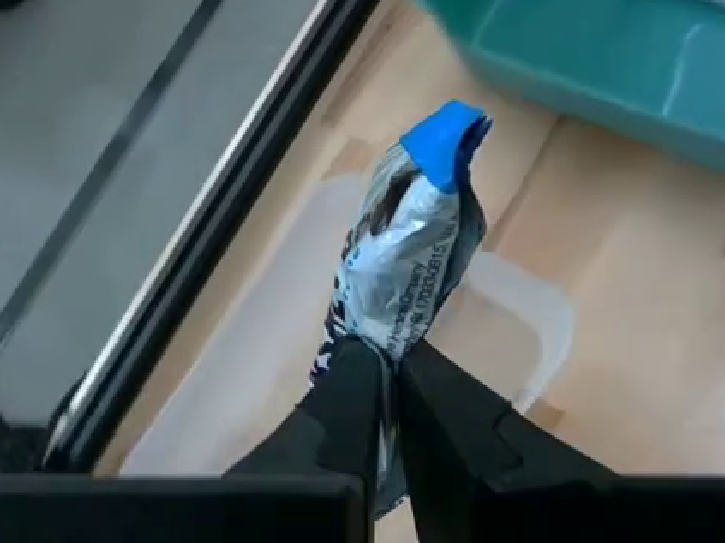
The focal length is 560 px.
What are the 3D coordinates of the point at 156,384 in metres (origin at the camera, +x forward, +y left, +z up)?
(0.329, 0.124, -0.068)

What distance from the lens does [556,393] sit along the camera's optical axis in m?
0.258

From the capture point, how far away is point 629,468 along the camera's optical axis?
0.796ft

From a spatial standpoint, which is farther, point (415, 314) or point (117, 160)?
point (117, 160)

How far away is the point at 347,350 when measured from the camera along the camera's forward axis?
0.098 metres

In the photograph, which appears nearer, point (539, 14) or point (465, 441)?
point (465, 441)

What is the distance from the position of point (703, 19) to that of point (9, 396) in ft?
5.525

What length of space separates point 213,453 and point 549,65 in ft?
0.906

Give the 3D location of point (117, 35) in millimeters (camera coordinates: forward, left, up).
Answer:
(1650, 752, 727)

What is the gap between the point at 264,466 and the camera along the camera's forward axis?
0.059 meters

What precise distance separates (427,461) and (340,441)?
0.018 meters

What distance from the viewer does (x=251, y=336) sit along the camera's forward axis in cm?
31.6

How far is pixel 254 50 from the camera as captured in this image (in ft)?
4.781

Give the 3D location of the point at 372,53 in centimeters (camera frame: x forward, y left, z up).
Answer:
(33.4, -0.6, 13.2)

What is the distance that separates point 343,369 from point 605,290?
207 mm

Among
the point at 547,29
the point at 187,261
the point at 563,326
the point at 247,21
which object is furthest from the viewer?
the point at 247,21

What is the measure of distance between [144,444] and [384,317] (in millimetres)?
278

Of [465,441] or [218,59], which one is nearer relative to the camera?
[465,441]

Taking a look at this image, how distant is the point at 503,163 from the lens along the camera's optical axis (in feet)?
0.957

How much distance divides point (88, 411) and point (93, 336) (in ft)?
3.958

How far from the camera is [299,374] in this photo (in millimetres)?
300

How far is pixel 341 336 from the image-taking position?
0.337ft

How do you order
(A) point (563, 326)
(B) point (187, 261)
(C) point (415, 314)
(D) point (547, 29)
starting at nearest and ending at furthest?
(C) point (415, 314)
(A) point (563, 326)
(D) point (547, 29)
(B) point (187, 261)
